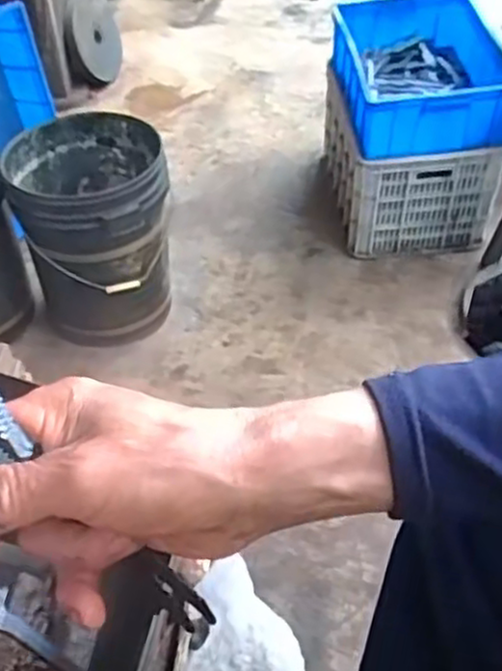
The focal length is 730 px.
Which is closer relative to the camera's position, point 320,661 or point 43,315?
point 320,661

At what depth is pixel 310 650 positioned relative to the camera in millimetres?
1243

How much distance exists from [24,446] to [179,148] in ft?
7.981

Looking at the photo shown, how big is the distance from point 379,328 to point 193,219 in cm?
70.1

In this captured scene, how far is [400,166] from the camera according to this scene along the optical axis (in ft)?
6.272

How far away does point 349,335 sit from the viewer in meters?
1.885

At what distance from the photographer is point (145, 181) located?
162.7cm

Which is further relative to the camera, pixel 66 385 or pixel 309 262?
pixel 309 262

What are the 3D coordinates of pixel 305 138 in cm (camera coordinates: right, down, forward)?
(17.2, -64.7, 261.8)

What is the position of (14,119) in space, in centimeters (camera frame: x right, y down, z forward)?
(-75.8, -67.6, 238.0)

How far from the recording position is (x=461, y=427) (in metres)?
0.283

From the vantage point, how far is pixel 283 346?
1.852 meters

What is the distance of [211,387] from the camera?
1.730 m

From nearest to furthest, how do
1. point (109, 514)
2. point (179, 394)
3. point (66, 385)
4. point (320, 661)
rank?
point (109, 514) → point (66, 385) → point (320, 661) → point (179, 394)

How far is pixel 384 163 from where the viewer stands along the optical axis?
1897mm

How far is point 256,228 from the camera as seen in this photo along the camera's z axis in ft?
7.431

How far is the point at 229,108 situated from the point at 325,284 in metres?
1.099

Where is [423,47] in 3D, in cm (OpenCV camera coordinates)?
(47.0, -78.8, 224.9)

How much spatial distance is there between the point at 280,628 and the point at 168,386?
4.009 ft

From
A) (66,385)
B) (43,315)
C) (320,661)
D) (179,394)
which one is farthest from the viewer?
(43,315)

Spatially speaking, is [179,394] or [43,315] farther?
[43,315]

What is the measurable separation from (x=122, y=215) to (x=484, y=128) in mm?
891

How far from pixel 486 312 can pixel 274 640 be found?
33.2 cm
